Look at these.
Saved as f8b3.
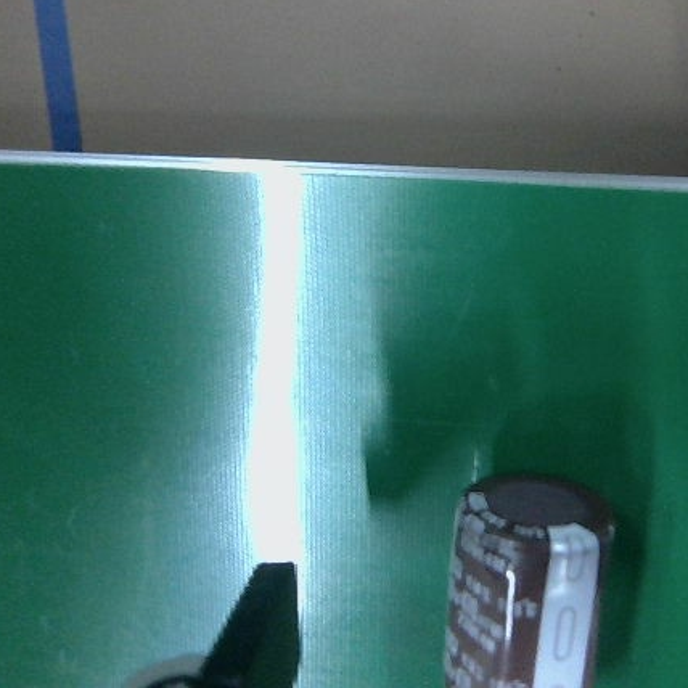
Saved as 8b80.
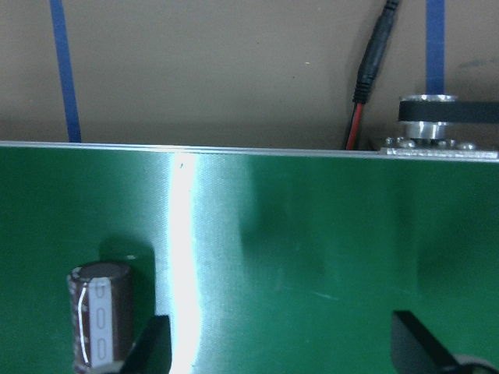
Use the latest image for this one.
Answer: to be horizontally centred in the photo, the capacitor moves right.
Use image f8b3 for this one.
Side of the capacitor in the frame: right.
